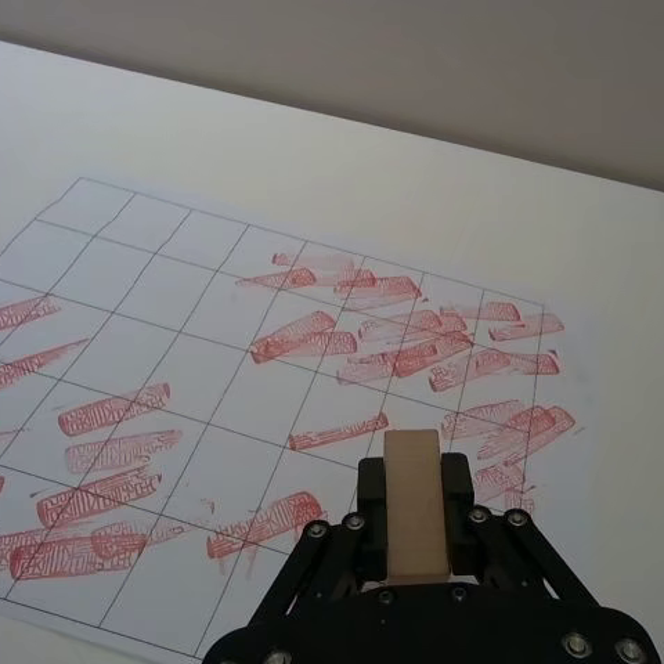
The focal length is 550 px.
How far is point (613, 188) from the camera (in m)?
0.373
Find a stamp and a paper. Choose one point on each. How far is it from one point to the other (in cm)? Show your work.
Stamp: pixel (414, 502), depth ≈ 15.3 cm
Paper: pixel (166, 291), depth ≈ 26.7 cm
Gap across the image ≈ 13.8 cm
Depth gap = 26.7 - 15.3 = 11.4 cm
Distance = √(gap across the image² + depth gap²) = √(13.8² + 11.4²) = 17.9 cm
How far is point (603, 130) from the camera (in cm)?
36.1
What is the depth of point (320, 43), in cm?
35.0
